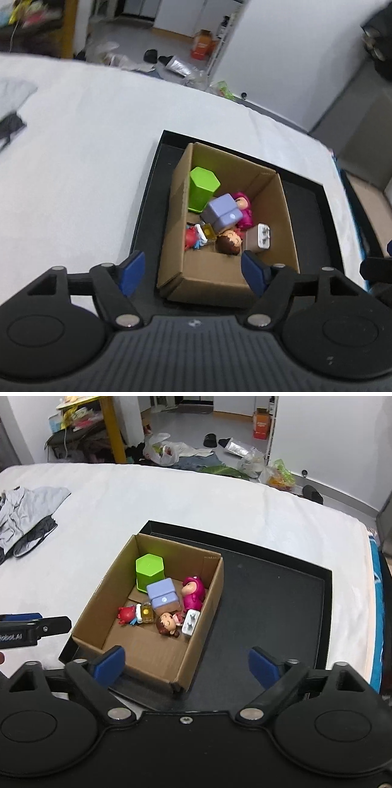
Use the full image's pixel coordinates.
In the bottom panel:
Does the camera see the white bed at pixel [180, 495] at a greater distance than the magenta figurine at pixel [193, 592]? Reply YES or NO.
YES
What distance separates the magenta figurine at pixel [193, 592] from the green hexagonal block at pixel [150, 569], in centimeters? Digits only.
8.0
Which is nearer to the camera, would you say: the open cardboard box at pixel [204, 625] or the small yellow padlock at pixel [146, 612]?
open cardboard box
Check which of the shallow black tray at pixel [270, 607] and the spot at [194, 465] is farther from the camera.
spot at [194, 465]
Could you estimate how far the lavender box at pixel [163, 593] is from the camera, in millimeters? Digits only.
347
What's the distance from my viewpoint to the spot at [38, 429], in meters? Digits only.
1.016
